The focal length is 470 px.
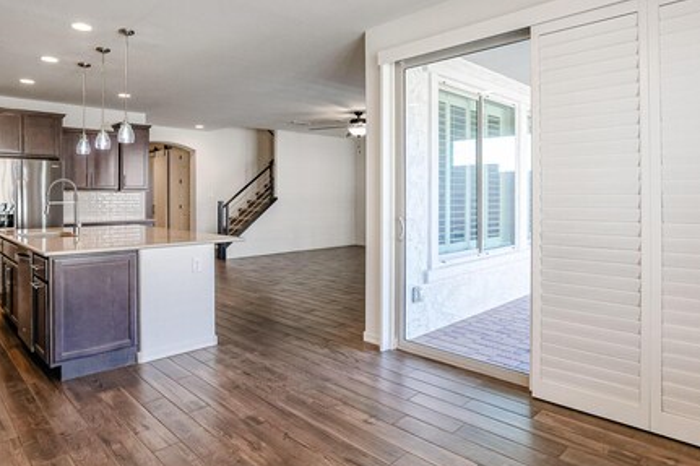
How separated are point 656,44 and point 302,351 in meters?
3.25

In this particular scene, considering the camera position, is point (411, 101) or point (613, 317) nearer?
point (613, 317)

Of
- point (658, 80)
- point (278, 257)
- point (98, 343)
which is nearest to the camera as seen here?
point (658, 80)

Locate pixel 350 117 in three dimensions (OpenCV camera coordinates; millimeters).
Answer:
(-13, -2191, 8646)

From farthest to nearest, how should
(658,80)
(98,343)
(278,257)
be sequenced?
1. (278,257)
2. (98,343)
3. (658,80)

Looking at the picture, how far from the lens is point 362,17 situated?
3.77 metres

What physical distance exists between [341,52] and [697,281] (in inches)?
141

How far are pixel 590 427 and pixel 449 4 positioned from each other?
3.00 m

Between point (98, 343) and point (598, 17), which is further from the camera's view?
point (98, 343)

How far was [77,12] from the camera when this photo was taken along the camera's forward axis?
3.51m

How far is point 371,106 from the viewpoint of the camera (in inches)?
160

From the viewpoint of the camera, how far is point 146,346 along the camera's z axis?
3.76 meters

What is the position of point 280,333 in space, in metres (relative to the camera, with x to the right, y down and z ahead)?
(-0.68, 0.95, 4.52)

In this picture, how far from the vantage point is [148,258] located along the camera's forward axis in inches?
147

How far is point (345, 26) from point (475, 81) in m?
1.64

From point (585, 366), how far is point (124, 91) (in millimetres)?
6271

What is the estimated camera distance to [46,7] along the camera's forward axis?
3407 millimetres

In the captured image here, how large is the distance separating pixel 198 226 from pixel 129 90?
4.19 meters

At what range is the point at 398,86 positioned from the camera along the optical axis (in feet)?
13.0

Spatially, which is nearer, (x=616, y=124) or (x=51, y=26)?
(x=616, y=124)

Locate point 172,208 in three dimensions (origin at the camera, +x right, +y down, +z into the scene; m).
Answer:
(-4.23, -0.60, 10.92)

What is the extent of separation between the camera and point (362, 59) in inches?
192

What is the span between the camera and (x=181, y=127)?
9.47m
